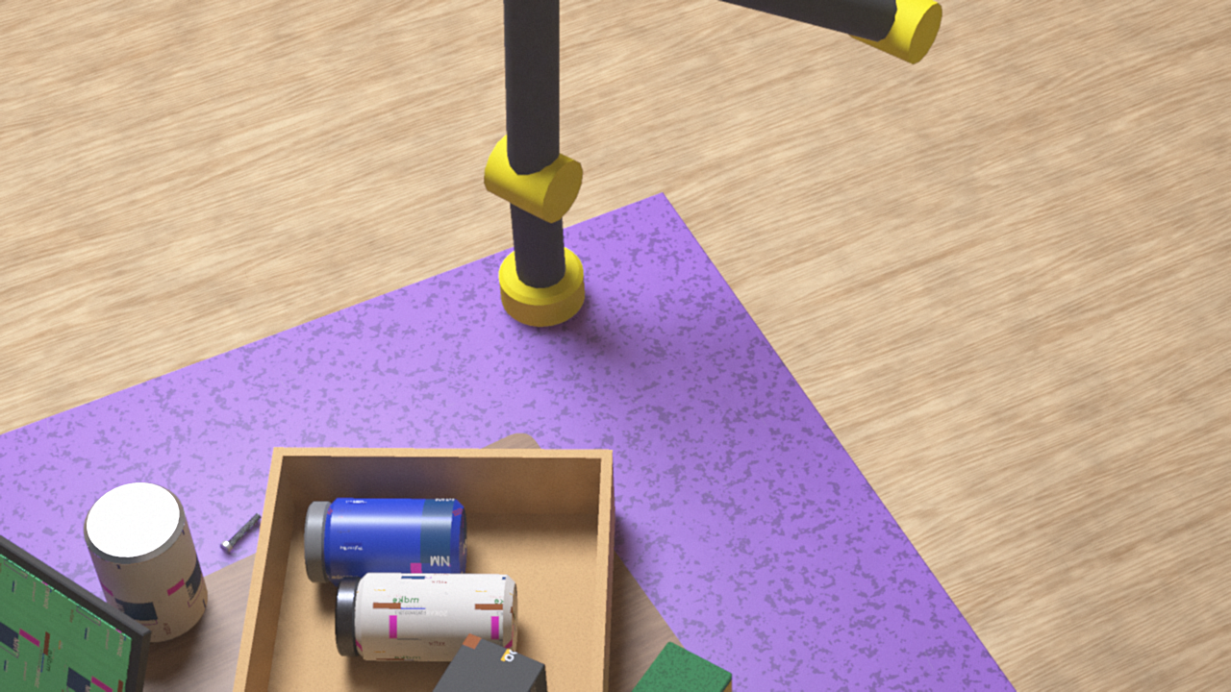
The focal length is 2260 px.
distance from camera to the jar seen at (384, 537) (meters): 1.68
the can seen at (147, 558) depth (from camera) (meters): 1.63
the bolt seen at (238, 534) camera distance (meters): 1.76
the spot at (457, 236) depth estimate (meters): 2.90
the spot at (246, 653) depth (from camera) (meters): 1.61
the spot at (790, 67) z distance from camera (meters): 3.09
